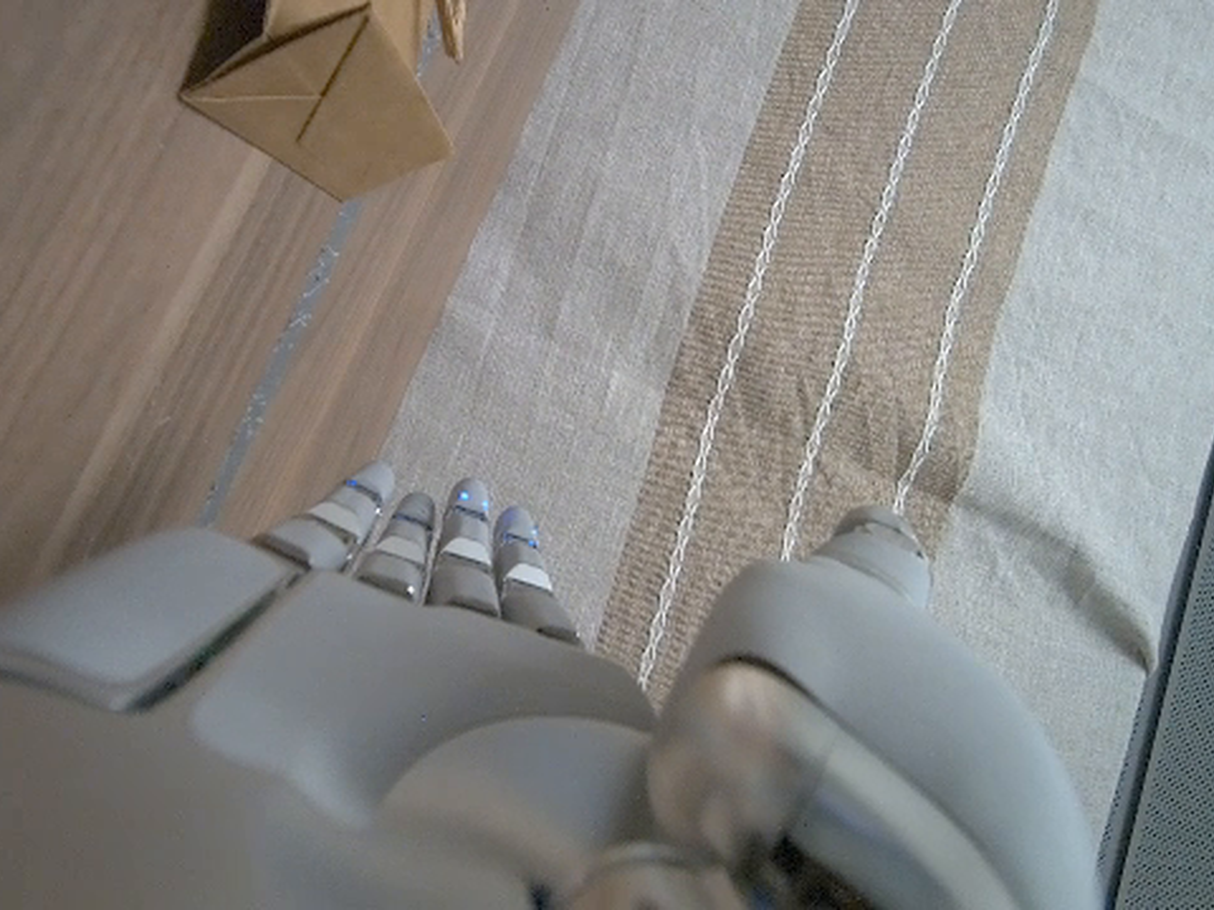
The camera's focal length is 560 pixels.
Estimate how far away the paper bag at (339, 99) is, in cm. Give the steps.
Actual span ≈ 8.4 cm
Edge pixels: (183, 99), (426, 99)
Apparent span = 426 - 183 = 243 px
Distance = focal length × actual span / apparent span = 560 × 8.4 / 243 = 19.4 cm
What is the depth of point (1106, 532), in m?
0.599
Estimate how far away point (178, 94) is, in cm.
15.8
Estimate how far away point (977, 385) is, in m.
0.599
